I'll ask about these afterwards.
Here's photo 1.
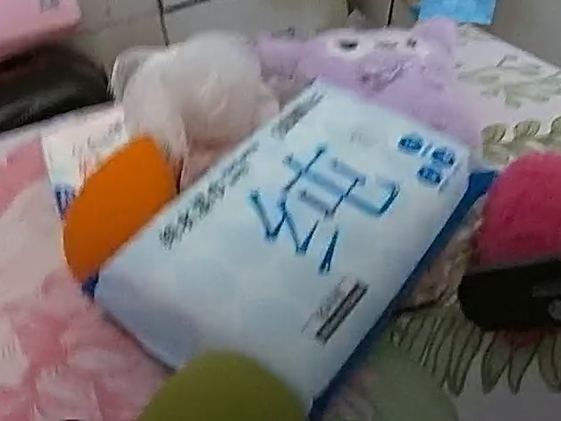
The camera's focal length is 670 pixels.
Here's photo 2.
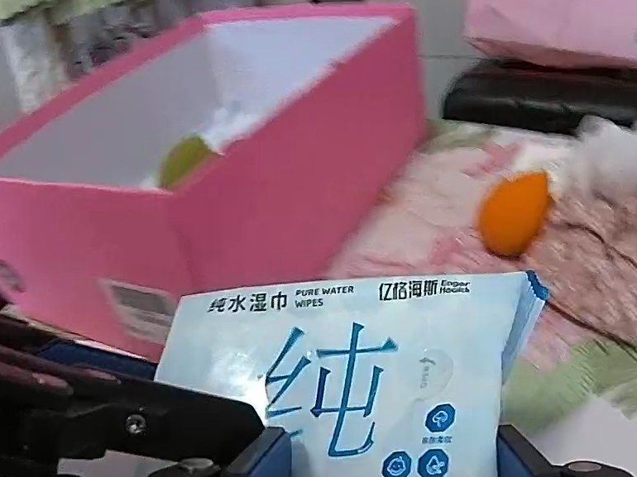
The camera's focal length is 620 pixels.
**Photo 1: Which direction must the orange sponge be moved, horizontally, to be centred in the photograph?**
Right

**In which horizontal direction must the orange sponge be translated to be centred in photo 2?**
Left

